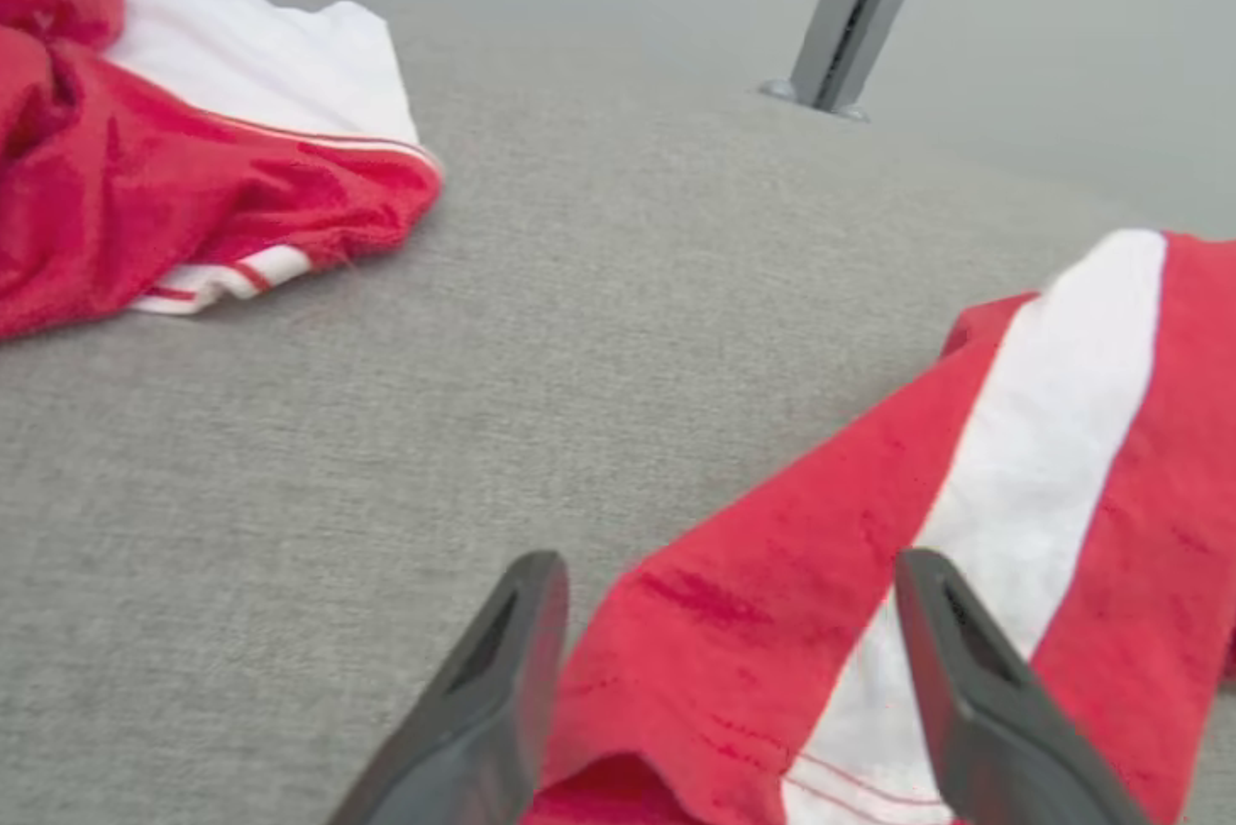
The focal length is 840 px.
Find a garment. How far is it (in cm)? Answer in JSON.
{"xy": [1136, 449], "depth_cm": 17.5}
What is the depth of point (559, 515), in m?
0.20
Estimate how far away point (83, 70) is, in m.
0.20
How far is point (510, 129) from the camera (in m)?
0.30
